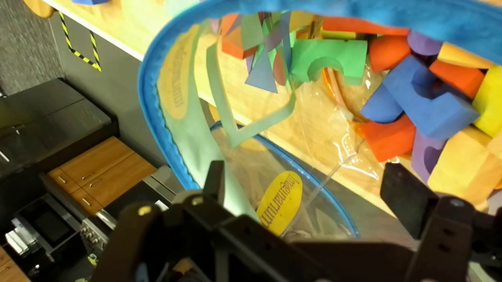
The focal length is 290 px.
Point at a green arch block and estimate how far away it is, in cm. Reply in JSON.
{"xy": [329, 58], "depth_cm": 30.2}
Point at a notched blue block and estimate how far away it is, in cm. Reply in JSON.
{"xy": [428, 98], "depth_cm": 25.9}
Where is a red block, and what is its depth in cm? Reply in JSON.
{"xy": [388, 137], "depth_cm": 32.9}
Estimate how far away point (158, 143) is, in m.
0.229
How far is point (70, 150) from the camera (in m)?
2.479
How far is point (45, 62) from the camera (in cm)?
305.0
